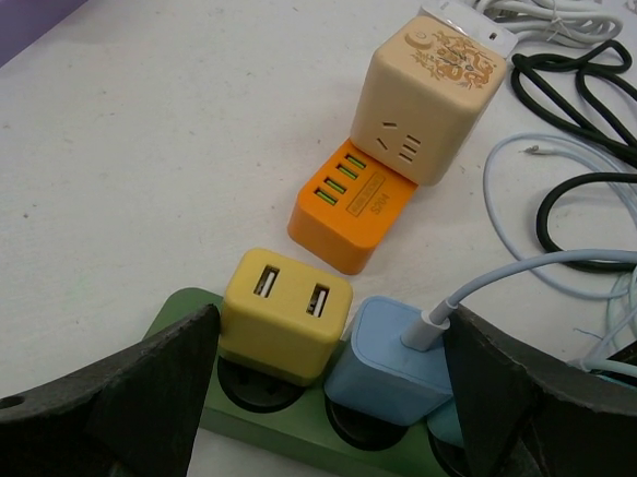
Please identify whether the light blue plug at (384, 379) or the green power strip is closer to the gripper's fingertips.
(A) the light blue plug (B) the green power strip
Answer: A
As seen in the frame, should the light blue plug be carried up or down to reach the orange USB hub?
(A) down (B) up
Answer: B
Does a forward translation of 0.04m leave the gripper's fingertips short of the point level with the orange USB hub?
(A) Yes (B) No
Answer: A
